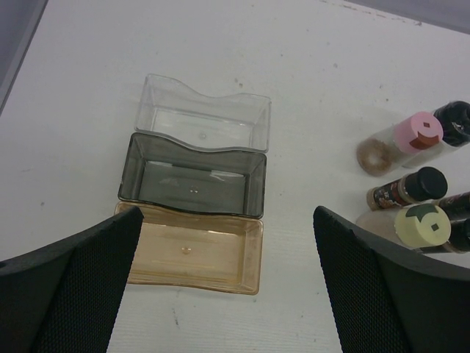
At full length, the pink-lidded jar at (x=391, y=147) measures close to 119 mm.
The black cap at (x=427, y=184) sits 335 mm from the camera.
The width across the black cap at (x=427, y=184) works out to 47 mm.
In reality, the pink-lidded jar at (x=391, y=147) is 52 mm wide.
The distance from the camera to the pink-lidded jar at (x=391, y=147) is 390 mm.
